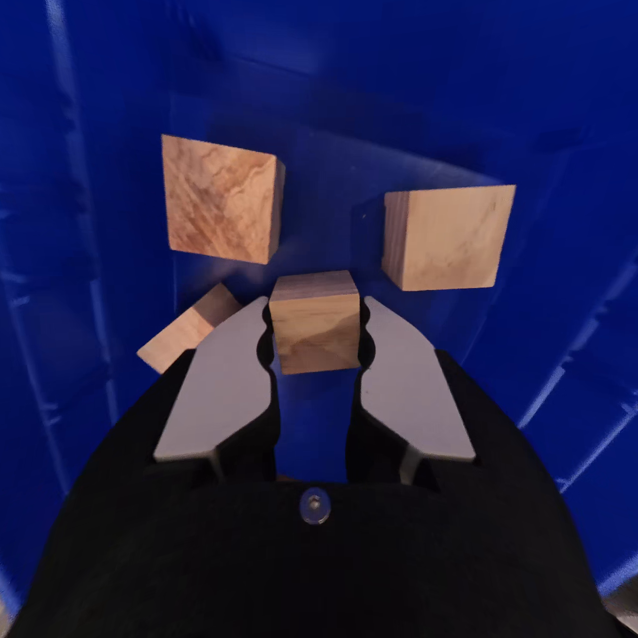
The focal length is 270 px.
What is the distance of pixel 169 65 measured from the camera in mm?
107

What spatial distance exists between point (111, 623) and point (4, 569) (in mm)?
107

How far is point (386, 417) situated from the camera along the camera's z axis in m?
0.069

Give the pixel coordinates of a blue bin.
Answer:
(414, 86)

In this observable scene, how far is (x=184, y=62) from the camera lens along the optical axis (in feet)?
0.362

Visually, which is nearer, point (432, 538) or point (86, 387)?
point (432, 538)

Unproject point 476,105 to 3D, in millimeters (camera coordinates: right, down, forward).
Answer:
(63, -86, 108)

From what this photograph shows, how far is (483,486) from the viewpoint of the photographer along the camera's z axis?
2.18 inches

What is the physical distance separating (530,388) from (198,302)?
16.1 centimetres

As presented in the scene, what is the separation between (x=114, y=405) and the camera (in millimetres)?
125

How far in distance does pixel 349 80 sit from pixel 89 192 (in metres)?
0.107

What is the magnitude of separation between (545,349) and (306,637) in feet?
0.463

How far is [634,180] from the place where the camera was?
0.100 metres

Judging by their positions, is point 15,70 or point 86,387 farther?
point 86,387

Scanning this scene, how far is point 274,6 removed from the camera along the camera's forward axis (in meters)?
0.081

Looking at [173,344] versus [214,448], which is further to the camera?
[173,344]

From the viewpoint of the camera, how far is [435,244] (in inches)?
4.16

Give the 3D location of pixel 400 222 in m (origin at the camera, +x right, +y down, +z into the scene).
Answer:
(0.034, -0.040, 0.111)
